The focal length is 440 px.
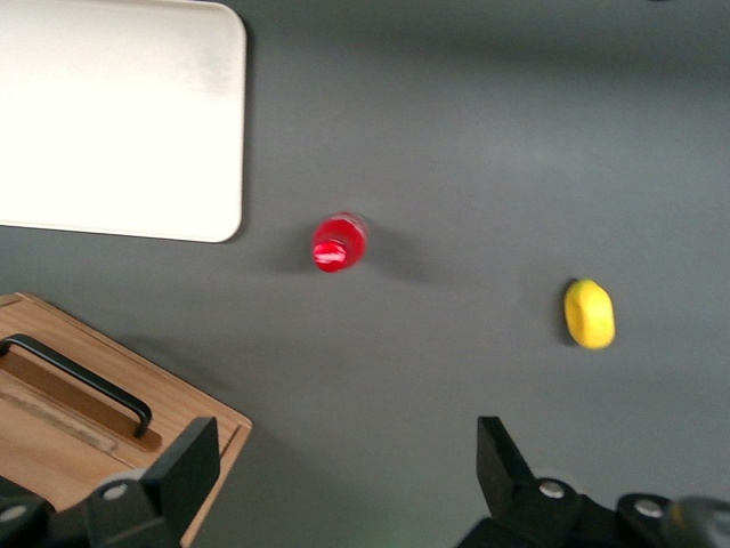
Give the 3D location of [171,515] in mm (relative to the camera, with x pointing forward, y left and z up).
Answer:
(109, 50, -60)

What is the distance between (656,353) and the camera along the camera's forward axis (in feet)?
1.88

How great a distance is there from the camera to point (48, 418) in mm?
416

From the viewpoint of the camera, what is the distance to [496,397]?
23.06 inches

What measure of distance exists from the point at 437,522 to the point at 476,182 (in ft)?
1.56

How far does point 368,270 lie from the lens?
1.807 feet

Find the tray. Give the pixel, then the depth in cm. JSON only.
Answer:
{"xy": [115, 113], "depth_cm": 51.3}

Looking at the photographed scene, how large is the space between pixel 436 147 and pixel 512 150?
0.300 ft

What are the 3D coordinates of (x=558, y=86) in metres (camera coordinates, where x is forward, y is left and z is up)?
(0.508, -0.219, 0.219)

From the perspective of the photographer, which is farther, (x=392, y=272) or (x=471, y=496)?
(x=471, y=496)

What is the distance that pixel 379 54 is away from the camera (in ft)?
1.64

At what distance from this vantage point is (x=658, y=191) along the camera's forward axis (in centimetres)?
53.2

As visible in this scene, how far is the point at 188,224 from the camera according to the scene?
53.8 cm

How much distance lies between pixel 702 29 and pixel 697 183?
173mm

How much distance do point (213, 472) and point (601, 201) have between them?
0.54m

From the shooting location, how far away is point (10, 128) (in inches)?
20.31

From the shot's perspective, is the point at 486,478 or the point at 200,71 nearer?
the point at 486,478

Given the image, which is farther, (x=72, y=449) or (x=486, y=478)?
(x=72, y=449)
